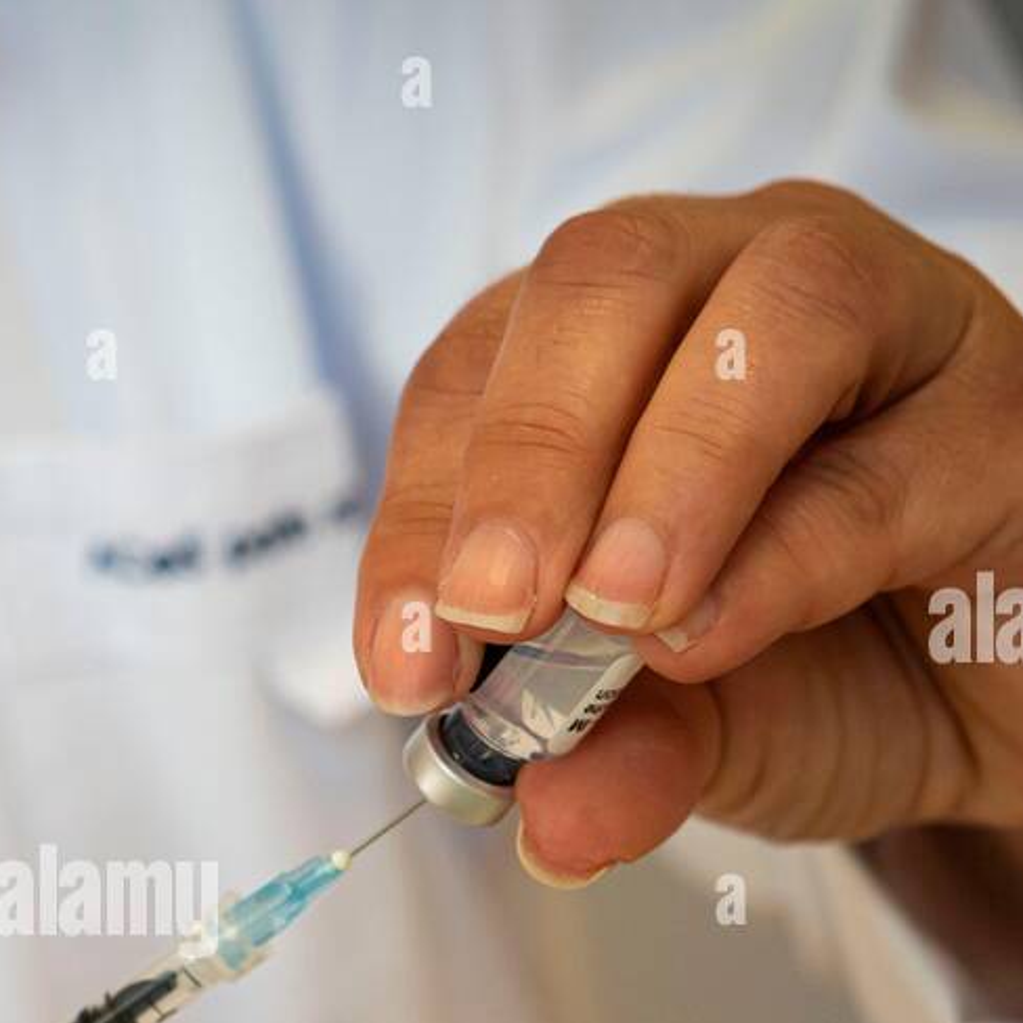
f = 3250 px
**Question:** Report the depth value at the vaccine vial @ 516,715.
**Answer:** 14.5 inches or so.

